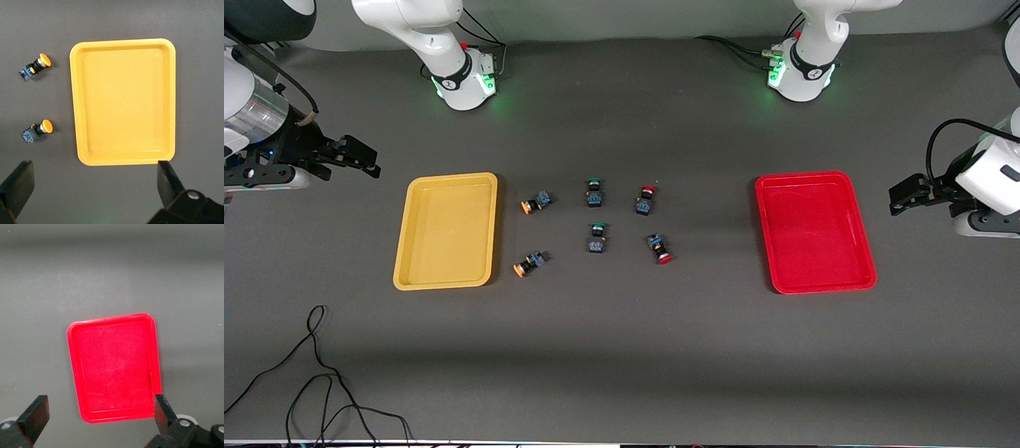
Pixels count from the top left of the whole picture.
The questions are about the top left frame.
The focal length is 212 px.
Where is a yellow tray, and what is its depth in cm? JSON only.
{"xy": [124, 101], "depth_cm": 57.9}
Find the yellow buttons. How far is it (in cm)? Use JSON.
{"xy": [37, 66], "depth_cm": 54.5}
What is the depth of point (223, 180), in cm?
61.2
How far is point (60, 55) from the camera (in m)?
0.566
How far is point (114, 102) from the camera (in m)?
0.581
